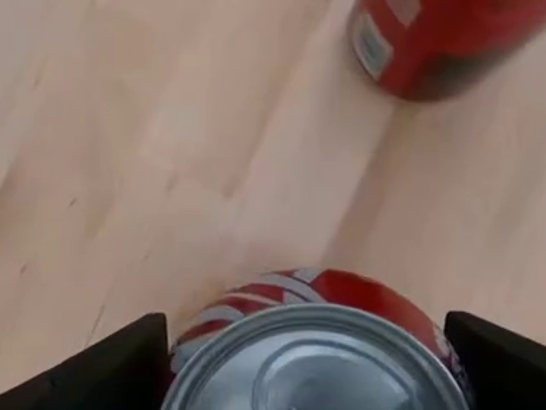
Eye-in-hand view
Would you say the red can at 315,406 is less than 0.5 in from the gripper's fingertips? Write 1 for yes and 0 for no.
0
